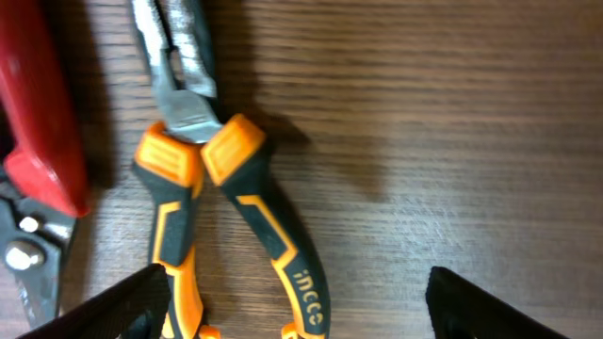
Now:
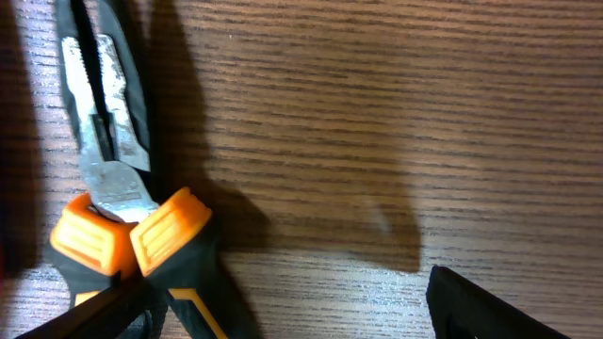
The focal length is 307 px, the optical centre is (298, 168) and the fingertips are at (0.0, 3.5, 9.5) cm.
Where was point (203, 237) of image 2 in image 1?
[261, 153]
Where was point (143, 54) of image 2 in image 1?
out of view
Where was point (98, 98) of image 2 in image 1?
[166, 33]
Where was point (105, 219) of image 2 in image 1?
[177, 141]
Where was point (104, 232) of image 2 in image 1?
[178, 151]
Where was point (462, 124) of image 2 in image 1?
[488, 37]
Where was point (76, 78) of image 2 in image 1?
[144, 17]
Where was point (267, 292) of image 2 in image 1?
[305, 205]
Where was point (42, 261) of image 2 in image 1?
[118, 183]
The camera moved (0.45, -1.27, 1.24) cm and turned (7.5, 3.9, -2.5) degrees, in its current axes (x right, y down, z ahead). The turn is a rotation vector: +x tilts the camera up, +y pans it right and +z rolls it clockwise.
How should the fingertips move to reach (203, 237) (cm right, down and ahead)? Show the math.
Same point in image 1: (261, 153)
Lens distortion: small
Corrected for the turn = (261, 153) rotated by (-7.5, -3.9, 2.5) degrees = (239, 191)
Parallax in y = 191 - 237 = -46 px
Pixels from centre = 191 - 168 = 23 px
Depth = (focal length * move down - pixels from centre * move ahead) / parallax = (307 * (-1.27) - 23 * 1.24) / (-46) = (-389.89 - 28.52) / (-46) = -418.41 / (-46) = 9.1 cm
Right of the camera = (x - centre x) * depth / focal length = (203 - 298) * 9.1 / 307 = -2.8 cm
Down from the camera = (y - centre y) * depth / focal length = (237 - 168) * 9.1 / 307 = 2.0 cm
From the fingertips = (right, down, depth) - fingertips = (-2.8, 2.0, 9.1) - (0.0, 3.5, 9.5) = (-2.8, -1.5, -0.4) cm
Between the fingers? maybe
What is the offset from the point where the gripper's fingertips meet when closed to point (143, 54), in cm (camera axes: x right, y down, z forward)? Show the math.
Same point in image 1: out of view, so can't triangulate
Estimated depth ~ 8.3 cm
Right of the camera = (x - centre x) * depth / focal length = (143 - 298) * 8.3 / 307 = -4.2 cm
Down from the camera = (y - centre y) * depth / focal length = (54 - 168) * 8.3 / 307 = -3.1 cm
From the fingertips = (right, down, depth) - fingertips = (-4.2, -3.1, 8.3) - (0.0, 3.5, 9.5) = (-4.2, -6.6, -1.2) cm
Between the fingers? no
